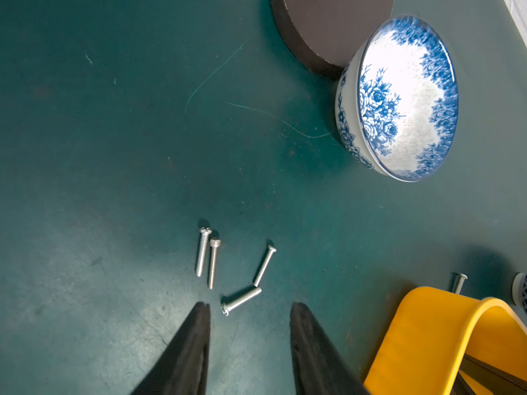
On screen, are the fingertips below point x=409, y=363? no
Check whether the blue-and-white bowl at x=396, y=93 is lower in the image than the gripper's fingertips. no
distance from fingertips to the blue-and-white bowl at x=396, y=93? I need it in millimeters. approximately 227 millimeters
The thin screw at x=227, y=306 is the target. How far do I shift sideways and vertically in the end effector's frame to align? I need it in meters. 0.019 meters left; 0.059 meters down
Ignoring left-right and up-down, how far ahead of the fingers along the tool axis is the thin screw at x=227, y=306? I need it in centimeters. approximately 5.0 centimeters
